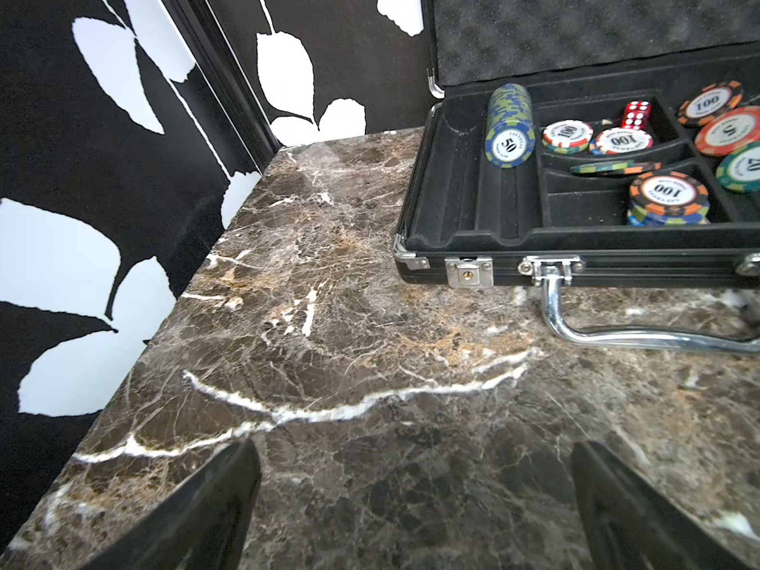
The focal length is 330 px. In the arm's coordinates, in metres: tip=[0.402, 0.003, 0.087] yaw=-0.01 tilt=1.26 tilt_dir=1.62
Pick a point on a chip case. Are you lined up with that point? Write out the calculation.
Chip case: pixel (510, 250)
Going straight down, the gripper lands at: (444, 510)
Gap right in the picture ~ 0.051 m
Gap up in the picture ~ 0.111 m
Picture right, in the arm's axes = (cos(yaw), sin(yaw)) = (cos(-0.01), sin(-0.01)) = (1.000, -0.010)
Picture up, in the arm's axes = (-sin(yaw), cos(yaw)) = (0.010, 1.000)
Move = gap right * picture right + gap up * picture up = 0.051 * (1.000, -0.010) + 0.111 * (0.010, 1.000) = (0.052, 0.110) m
Target = tip + move = (0.402, 0.003) + (0.052, 0.110) = (0.454, 0.113) m
Distance to move = sqrt(0.052**2 + 0.110**2) = 0.122 m
Lined up (within 0.02 m)? 0.122 >= 0.02, so no
